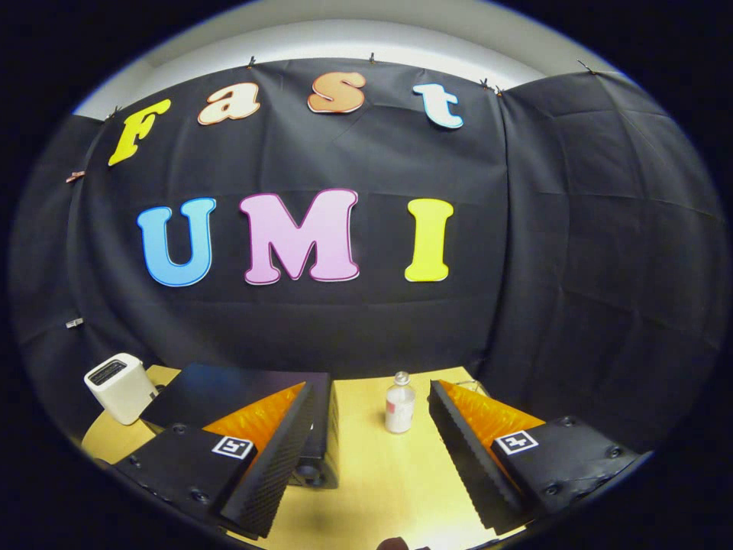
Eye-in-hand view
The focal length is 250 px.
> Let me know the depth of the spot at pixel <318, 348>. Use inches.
30.1
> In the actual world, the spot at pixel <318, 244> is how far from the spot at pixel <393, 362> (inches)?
20.5
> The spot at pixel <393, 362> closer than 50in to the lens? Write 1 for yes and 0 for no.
1
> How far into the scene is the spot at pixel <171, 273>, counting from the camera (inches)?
25.1
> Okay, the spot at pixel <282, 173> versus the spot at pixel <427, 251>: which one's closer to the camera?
spot at pixel <282, 173>
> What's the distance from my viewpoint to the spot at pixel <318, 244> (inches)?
27.8
